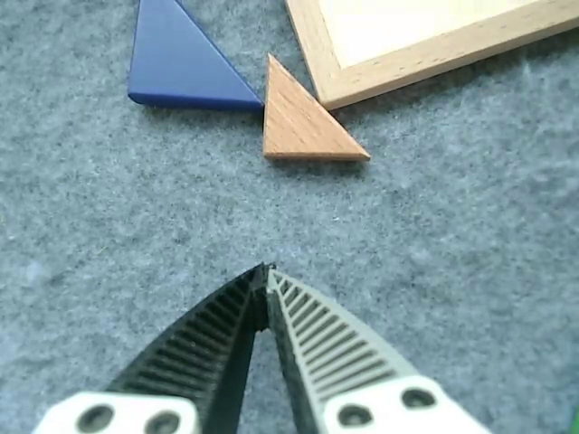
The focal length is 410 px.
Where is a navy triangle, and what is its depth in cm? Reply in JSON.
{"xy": [180, 60], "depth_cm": 13.7}
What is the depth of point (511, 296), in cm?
12.6
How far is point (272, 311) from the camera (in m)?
0.113
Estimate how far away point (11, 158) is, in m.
0.152
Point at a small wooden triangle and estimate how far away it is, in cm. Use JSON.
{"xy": [301, 127], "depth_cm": 13.0}
